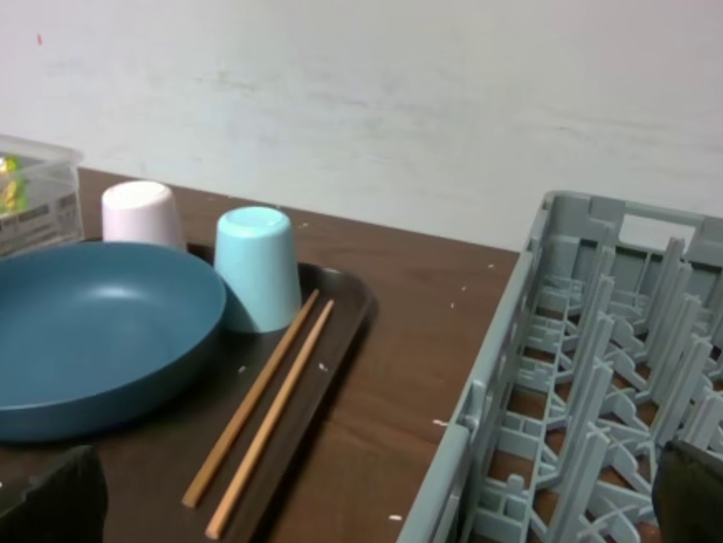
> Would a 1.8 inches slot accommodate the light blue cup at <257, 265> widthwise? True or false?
false
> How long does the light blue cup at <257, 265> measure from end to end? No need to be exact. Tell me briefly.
Approximately 4 inches.
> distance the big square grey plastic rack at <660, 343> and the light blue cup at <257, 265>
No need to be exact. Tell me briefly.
Somewhere around 12 inches.
